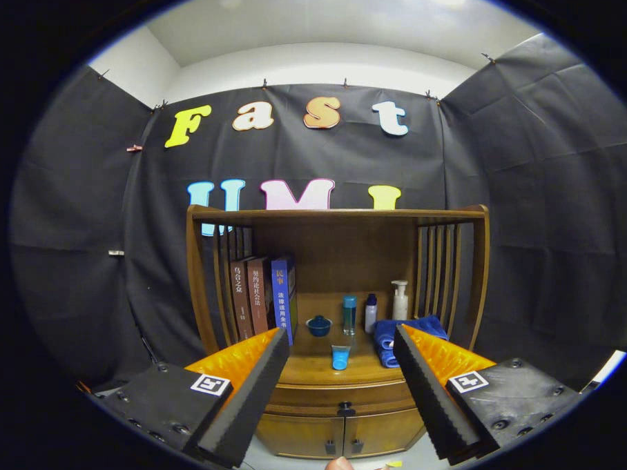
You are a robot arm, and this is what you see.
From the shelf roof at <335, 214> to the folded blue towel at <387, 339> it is 32.8cm.
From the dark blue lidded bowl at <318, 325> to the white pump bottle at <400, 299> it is 24.4cm.
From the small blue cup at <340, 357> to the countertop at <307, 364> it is 7.7cm.
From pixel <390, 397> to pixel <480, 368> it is 42.2cm.
